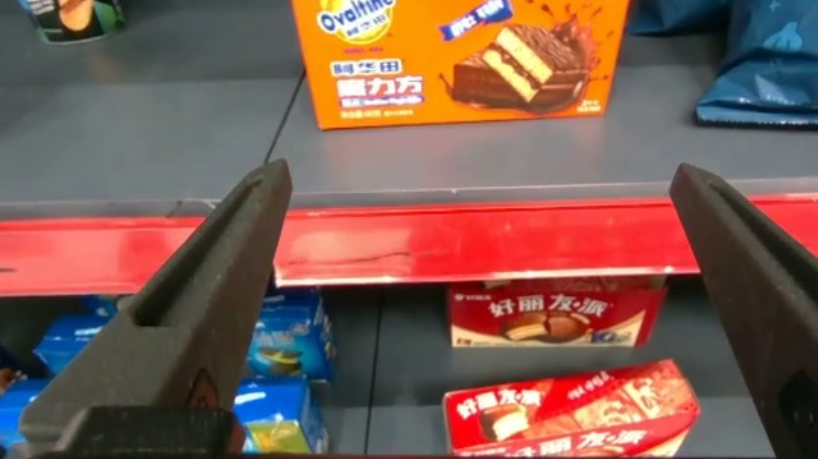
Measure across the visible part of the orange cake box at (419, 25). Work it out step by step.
True span ≈ 17.8 cm
Opposite edges: (298, 31), (625, 17)
Apparent span = √((625 − 298)² + (31 − 17)²) = 327 px
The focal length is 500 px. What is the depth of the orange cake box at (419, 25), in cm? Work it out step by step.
Distance = focal length × true span ÷ apparent span = 500 × 17.8 ÷ 327 = 27.2 cm
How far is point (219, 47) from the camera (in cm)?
41.4
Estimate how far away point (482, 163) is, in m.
0.277
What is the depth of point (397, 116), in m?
0.302
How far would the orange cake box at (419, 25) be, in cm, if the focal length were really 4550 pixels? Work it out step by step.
Distance = focal length × true span ÷ apparent span = 4550 × 17.8 ÷ 327 = 247.7 cm
